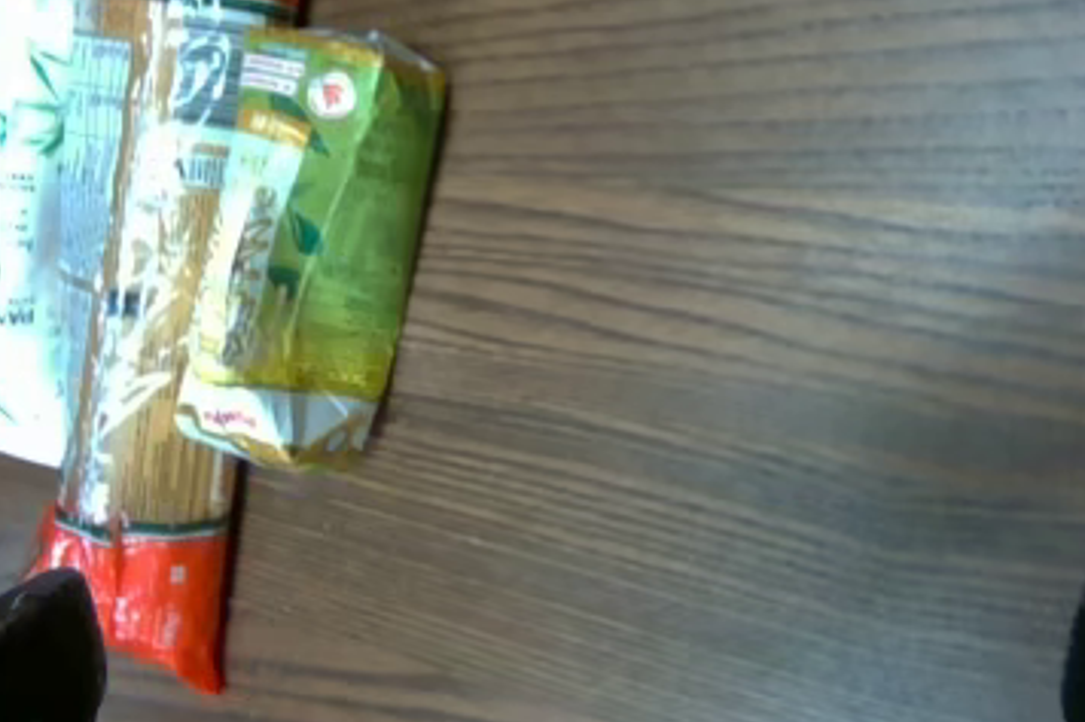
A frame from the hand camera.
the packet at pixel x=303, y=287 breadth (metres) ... 0.062
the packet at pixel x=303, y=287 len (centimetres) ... 13.0
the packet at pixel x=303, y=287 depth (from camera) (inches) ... 11.7
